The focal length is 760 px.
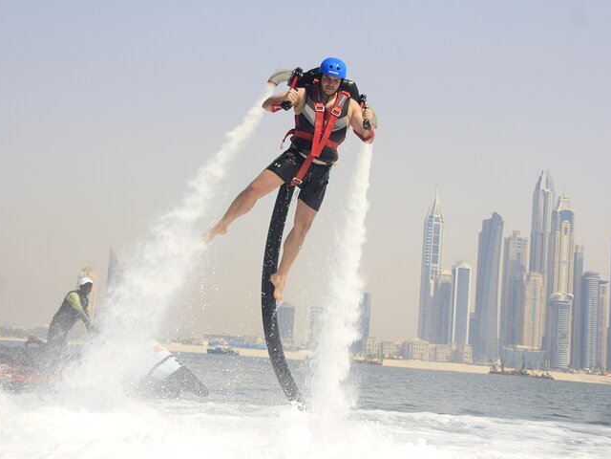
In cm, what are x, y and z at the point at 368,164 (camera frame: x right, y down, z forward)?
(76, -78, 922)

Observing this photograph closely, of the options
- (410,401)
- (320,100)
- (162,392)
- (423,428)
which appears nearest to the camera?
(320,100)

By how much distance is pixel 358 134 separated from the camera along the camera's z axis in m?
8.73

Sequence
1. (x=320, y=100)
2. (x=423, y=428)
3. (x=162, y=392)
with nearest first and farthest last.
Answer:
(x=320, y=100)
(x=423, y=428)
(x=162, y=392)

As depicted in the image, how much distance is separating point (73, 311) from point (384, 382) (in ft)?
162

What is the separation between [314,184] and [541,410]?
32.2 metres

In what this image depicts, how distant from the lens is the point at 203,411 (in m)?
12.1

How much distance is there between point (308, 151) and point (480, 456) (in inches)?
150

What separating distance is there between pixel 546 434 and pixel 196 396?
7.17 meters

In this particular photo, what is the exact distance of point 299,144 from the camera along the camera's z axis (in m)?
8.63

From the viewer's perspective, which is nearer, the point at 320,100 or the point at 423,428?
the point at 320,100

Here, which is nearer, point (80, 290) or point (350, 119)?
point (350, 119)

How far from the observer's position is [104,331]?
9.57m

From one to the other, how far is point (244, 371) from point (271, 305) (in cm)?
6092

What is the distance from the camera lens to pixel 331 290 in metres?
9.35

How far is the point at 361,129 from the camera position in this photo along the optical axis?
862cm

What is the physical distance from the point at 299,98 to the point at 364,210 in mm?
1820

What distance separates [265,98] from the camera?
851cm

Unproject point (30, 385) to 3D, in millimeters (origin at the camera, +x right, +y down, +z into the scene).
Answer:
(-4684, 2654, 12904)

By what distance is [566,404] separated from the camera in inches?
1996

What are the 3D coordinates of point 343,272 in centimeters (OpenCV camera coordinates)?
(47, 52, 937)

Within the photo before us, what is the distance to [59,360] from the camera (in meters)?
13.1

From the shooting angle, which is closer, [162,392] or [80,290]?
[80,290]
